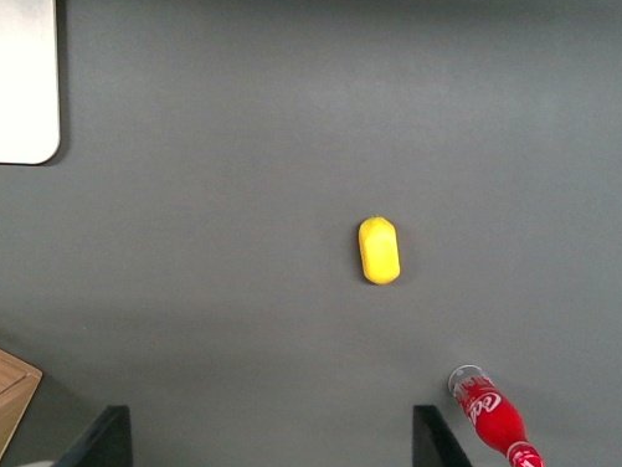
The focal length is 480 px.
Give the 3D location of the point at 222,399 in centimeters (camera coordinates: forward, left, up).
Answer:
(63.3, 11.9, -22.4)

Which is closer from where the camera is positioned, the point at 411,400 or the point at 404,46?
the point at 404,46

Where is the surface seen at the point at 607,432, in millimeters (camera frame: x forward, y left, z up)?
(652, -406, -273)

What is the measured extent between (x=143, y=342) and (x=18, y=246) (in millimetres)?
202

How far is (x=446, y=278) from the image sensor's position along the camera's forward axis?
61.9 centimetres

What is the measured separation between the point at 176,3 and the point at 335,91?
21.5cm

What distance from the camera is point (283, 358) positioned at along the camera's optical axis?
627 millimetres

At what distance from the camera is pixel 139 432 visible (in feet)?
2.088

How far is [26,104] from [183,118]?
193 millimetres

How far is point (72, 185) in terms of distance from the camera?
59.2 centimetres

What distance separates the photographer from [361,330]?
0.625 metres

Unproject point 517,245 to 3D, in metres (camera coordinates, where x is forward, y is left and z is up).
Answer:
(0.615, -0.262, -0.015)

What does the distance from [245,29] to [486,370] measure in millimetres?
532

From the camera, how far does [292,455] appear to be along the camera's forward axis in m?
0.645

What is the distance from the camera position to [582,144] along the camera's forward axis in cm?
60.1

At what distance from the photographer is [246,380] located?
630 mm

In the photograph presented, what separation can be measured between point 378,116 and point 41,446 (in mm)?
633

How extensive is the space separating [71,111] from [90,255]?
18.0cm

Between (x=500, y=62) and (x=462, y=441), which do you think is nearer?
(x=500, y=62)

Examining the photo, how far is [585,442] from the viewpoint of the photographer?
653 millimetres
